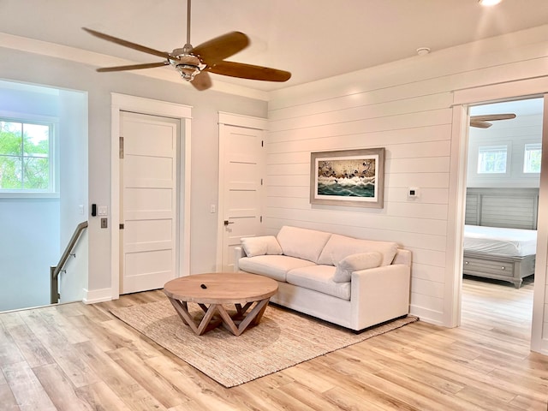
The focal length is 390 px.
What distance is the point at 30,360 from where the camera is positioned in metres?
2.96

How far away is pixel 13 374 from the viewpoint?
274 centimetres

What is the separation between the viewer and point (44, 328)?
3.62m

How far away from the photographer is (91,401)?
2.43 meters

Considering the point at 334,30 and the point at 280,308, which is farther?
the point at 280,308

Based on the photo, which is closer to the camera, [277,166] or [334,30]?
[334,30]

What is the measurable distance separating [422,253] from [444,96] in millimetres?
1609

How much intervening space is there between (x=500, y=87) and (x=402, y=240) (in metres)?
1.74

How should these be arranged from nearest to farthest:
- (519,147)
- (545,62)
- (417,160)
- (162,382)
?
(162,382) → (545,62) → (417,160) → (519,147)

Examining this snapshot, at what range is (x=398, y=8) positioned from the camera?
298 centimetres

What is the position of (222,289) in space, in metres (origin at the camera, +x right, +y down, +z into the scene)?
(-0.46, 0.75, 3.52)

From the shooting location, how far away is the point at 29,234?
19.3 ft

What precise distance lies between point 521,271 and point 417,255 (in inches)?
96.0

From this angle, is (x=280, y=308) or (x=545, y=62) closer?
(x=545, y=62)

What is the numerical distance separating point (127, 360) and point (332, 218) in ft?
9.54

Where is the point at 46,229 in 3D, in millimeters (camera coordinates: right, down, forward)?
(-3480, 360, 6023)

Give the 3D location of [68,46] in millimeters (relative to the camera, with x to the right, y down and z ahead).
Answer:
(-2114, -1630, 4039)

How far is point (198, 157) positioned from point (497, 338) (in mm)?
3915

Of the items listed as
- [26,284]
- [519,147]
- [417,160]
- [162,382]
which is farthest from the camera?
[519,147]

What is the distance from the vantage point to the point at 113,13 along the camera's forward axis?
3.18 meters

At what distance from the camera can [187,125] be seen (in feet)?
16.6

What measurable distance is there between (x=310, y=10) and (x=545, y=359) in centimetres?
338

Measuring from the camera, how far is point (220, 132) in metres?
5.38
